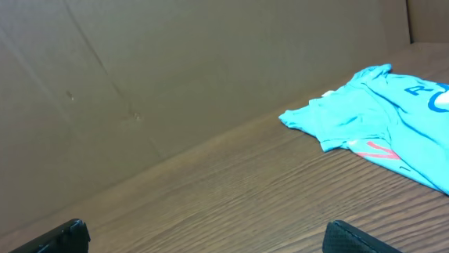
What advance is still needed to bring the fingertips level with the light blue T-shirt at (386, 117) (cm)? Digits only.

30.8

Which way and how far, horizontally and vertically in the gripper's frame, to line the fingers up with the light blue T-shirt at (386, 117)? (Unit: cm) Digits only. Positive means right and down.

[28.4, 6.3]

